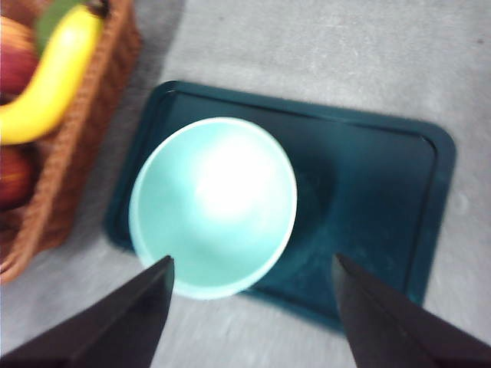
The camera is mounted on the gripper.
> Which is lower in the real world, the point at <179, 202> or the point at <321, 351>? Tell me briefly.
It's the point at <321, 351>.
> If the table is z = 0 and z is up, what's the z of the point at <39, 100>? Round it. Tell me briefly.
Its height is 5 cm.
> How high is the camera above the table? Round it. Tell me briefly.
The camera is at 27 cm.
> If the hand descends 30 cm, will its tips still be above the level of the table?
No
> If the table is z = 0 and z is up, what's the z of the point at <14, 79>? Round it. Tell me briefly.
Its height is 5 cm.
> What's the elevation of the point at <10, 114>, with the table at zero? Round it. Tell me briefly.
Its height is 5 cm.
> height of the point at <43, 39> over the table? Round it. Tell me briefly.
Its height is 6 cm.
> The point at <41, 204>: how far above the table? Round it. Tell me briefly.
It's 6 cm up.
